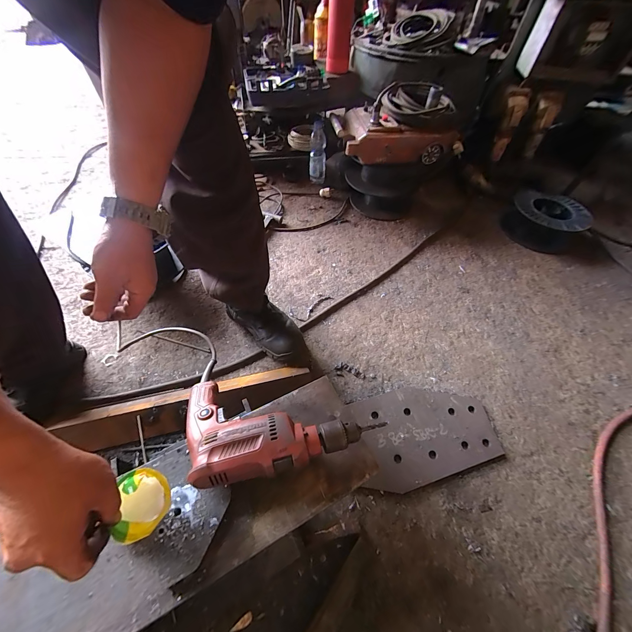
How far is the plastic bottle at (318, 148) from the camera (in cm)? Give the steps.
Endpoints: (319, 118), (317, 185)
Real size ≈ 28.7 cm
Size in the image = √((319 - 317)² + (185 - 118)²) = 67 px
Focal length ≈ 280 px
Depth = focal length × real size / size in the image = 280 × 28.7 / 67 = 119.9 cm
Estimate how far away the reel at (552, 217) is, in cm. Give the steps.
Endpoints: (500, 221), (593, 221)
Real size ≈ 35.0 cm
Size in the image = 593 - 500 = 93 px
Depth = focal length × real size / size in the image = 280 × 35.0 / 93 = 105.4 cm
